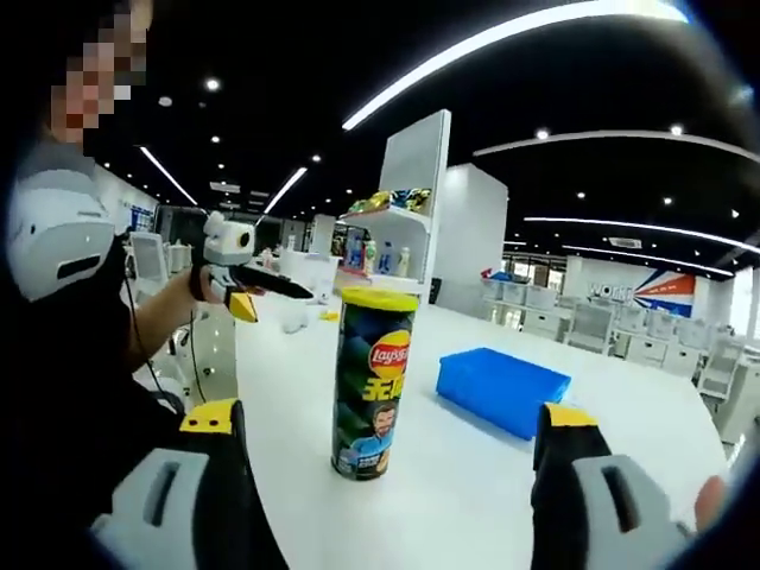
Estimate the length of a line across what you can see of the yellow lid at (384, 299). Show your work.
True size ≈ 6.3 cm
Edge pixels: (342, 293), (417, 305)
Size in pixels = sqrt((417 - 342)^2 + (305 - 293)^2) = 76 px
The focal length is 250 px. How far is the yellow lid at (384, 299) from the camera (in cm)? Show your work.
Depth = focal length * true size / size in pixels = 250 * 6.3 / 76 = 20.7 cm
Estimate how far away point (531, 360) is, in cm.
68.9
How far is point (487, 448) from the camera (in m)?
0.284
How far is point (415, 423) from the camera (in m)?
0.346
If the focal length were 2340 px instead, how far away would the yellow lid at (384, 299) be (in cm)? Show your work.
Depth = focal length * true size / size in pixels = 2340 * 6.3 / 76 = 194.0 cm
